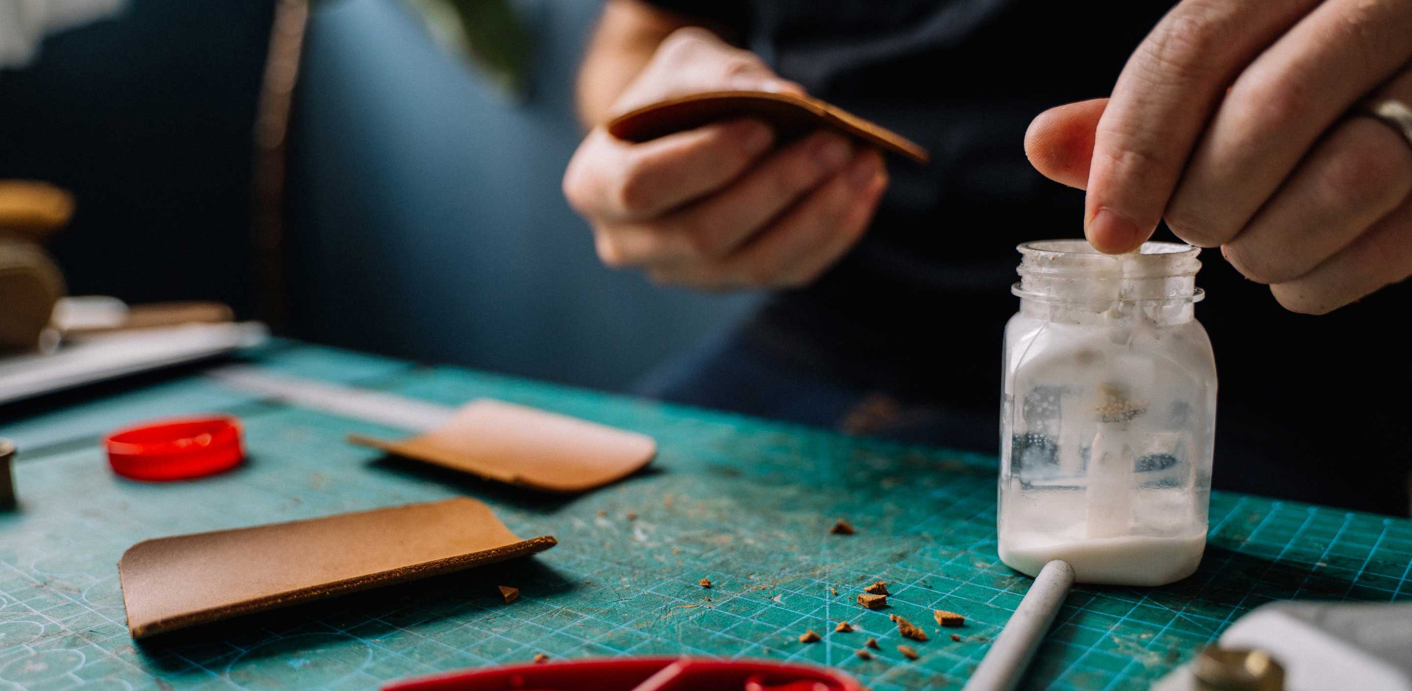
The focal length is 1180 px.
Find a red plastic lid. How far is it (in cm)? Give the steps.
Location: (175, 447)
Edges: (108, 455), (239, 442)
Span in the image = sqrt((239 - 108)**2 + (455 - 442)**2) = 132 px
Actual span ~ 4.4 cm
Distance from the camera = focal length * actual span / span in the image = 1180 * 4.4 / 132 = 39.3 cm
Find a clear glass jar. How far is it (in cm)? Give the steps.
Location: (1107, 415)
Edges: (1104, 581), (1107, 257)
Span in the image = sqrt((1107 - 1104)**2 + (581 - 257)**2) = 324 px
Actual span ~ 7.9 cm
Distance from the camera = focal length * actual span / span in the image = 1180 * 7.9 / 324 = 28.8 cm
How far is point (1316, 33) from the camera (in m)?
0.251
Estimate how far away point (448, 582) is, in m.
0.300
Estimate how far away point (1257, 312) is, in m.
0.436
